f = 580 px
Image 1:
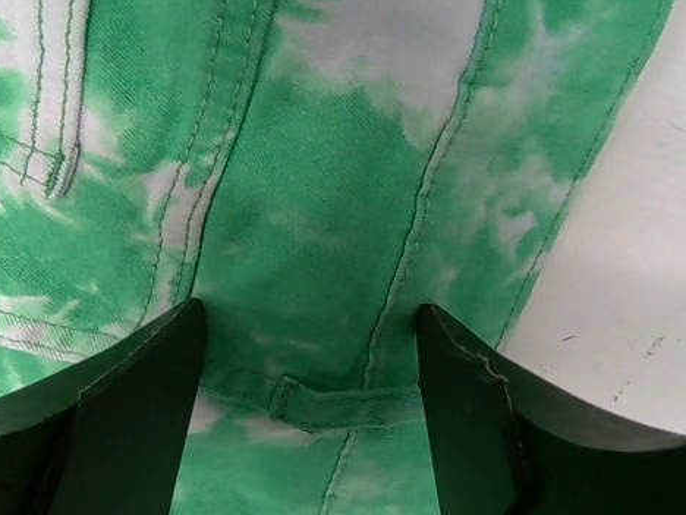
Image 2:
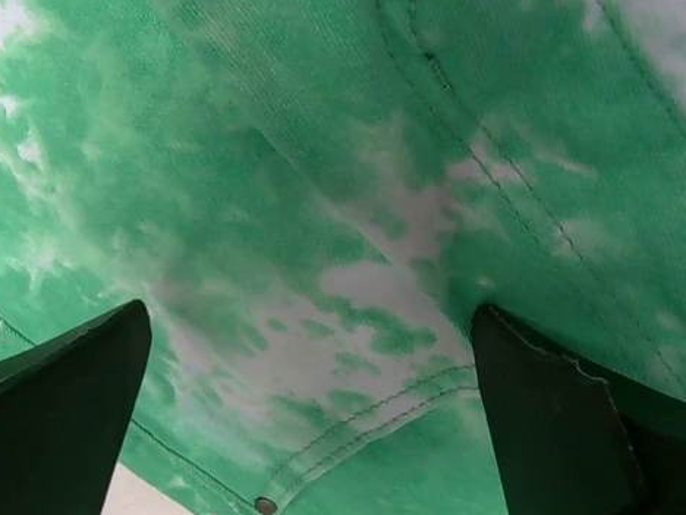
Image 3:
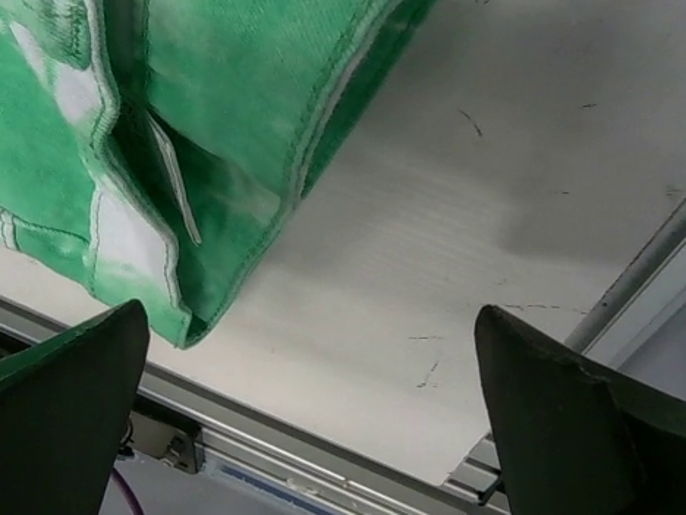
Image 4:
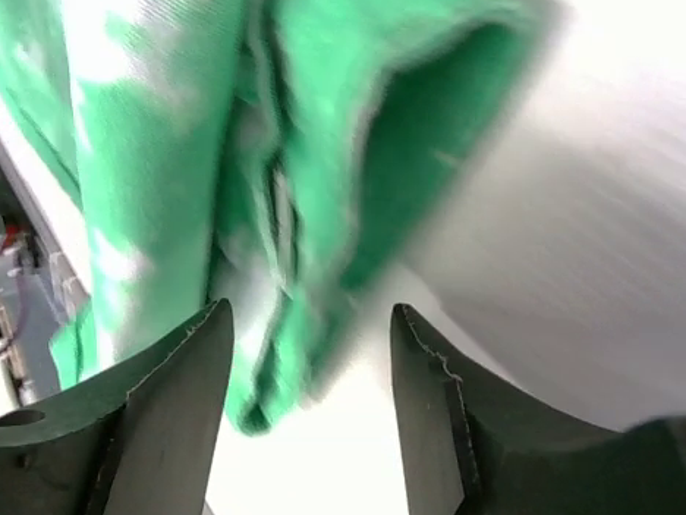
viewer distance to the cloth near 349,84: 119 millimeters.
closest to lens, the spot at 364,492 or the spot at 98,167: The spot at 98,167.
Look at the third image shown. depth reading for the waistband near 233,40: 94 millimeters.
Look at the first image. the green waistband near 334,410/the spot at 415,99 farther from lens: The green waistband near 334,410.
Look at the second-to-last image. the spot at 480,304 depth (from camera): 181 millimeters.
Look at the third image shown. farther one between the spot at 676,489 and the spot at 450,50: The spot at 450,50.
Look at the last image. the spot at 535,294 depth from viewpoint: 132 millimeters.
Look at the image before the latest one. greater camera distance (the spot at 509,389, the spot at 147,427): The spot at 147,427.
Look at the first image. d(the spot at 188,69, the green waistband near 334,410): 92 millimeters.
